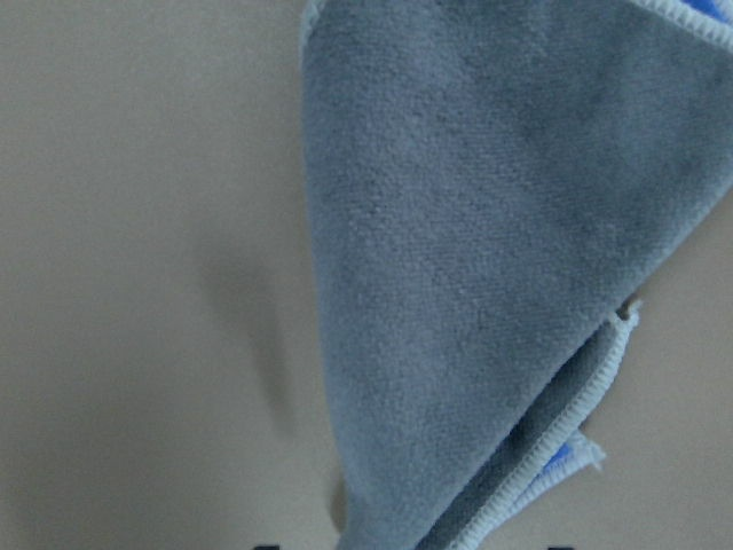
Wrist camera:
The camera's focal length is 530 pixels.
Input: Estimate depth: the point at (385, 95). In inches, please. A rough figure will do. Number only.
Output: 6
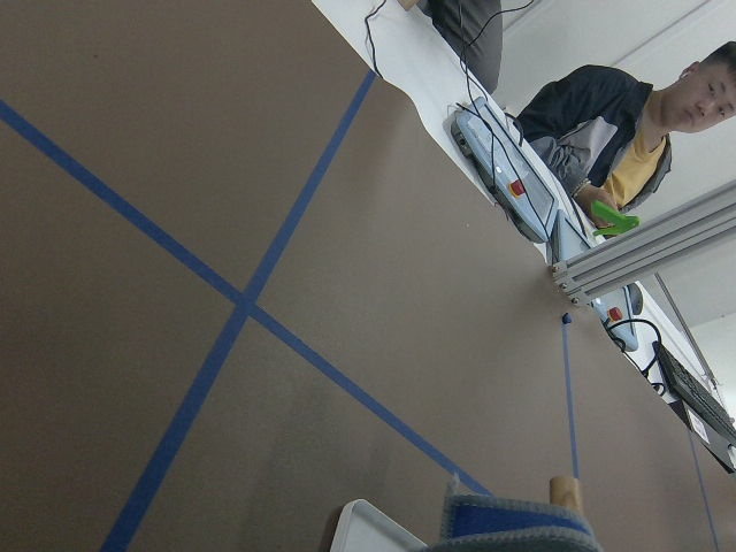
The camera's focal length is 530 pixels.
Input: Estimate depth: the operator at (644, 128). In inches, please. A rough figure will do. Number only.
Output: 61
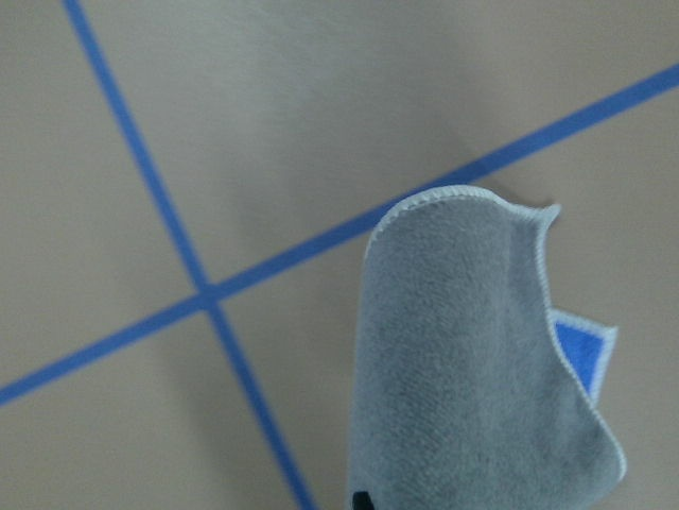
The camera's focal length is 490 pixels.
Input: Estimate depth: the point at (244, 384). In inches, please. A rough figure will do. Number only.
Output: 11
